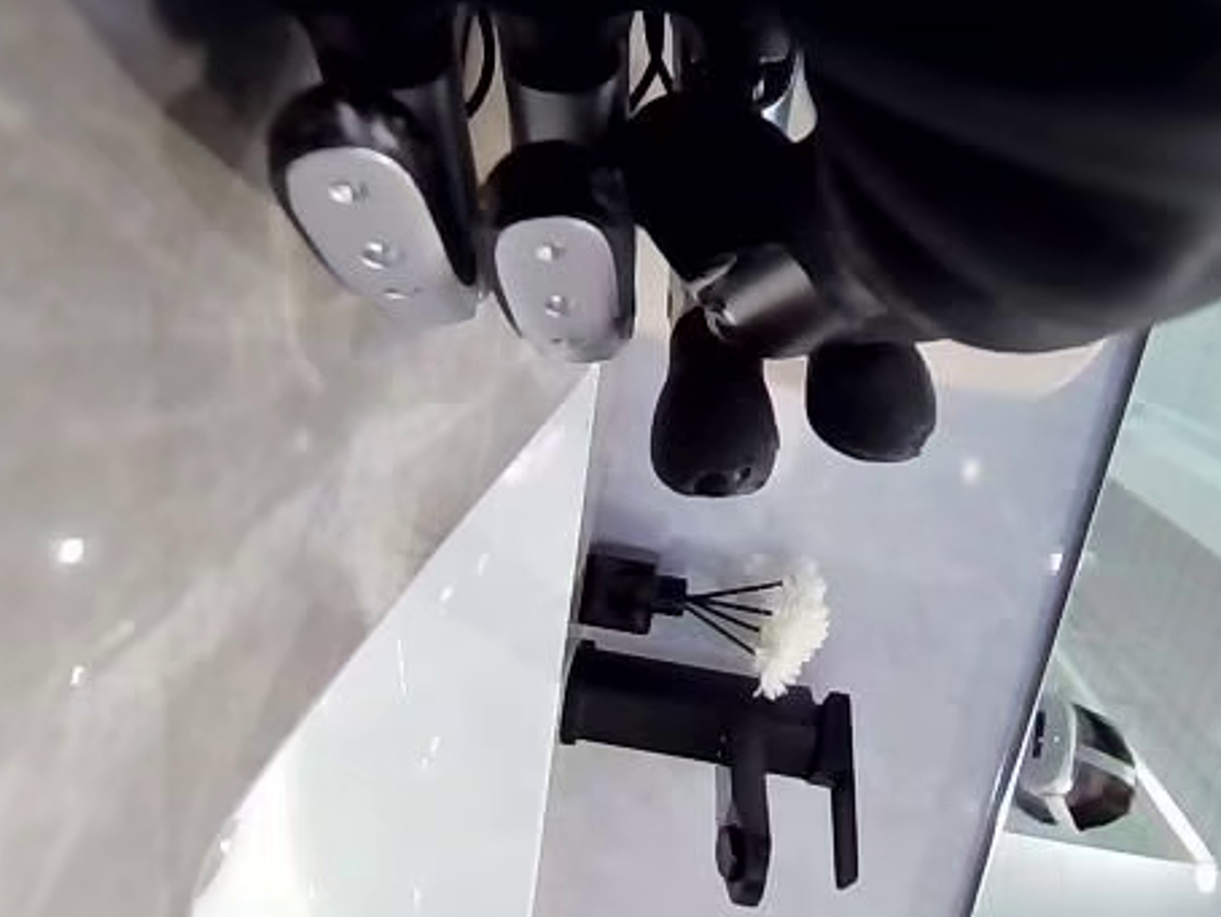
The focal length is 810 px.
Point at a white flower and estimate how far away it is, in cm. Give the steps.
Pixel: (797, 622)
Edges: (773, 696), (814, 565)
Size in the image = √((814 − 773)² + (696 − 565)²) = 137 px
Real size ≈ 7.6 cm
Distance = focal length × real size / size in the image = 810 × 7.6 / 137 = 44.9 cm
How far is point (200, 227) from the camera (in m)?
0.065
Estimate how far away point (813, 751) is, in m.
0.437
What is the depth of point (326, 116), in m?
0.075
